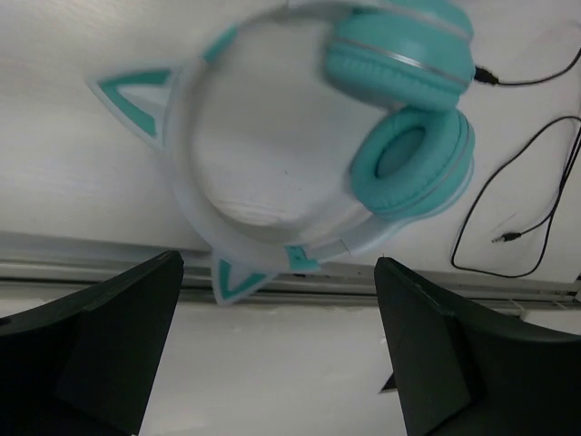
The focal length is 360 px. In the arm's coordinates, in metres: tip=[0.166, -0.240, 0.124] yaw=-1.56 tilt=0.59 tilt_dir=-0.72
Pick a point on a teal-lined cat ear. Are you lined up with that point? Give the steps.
Teal-lined cat ear: pixel (234, 282)
Spot straight below the gripper: (213, 176)
Offset right in the image ≈ 0.004 m
Offset up in the image ≈ -0.076 m
Image right, in the arm's axes = (cos(yaw), sin(yaw)) = (cos(-1.56), sin(-1.56)) = (0.011, -1.000)
Image up, in the arm's axes = (-sin(yaw), cos(yaw)) = (1.000, 0.011)
Move = offset right × image right + offset up × image up = 0.004 × (0.011, -1.000) + (-0.076) × (1.000, 0.011) = (-0.076, -0.005) m
Target = tip + move = (0.166, -0.240) + (-0.076, -0.005) = (0.090, -0.245) m
Length of the move = √((-0.076)² + (-0.005)²) = 0.076 m
Lined up (within 0.02 m)? 0.076 ≥ 0.02, so no
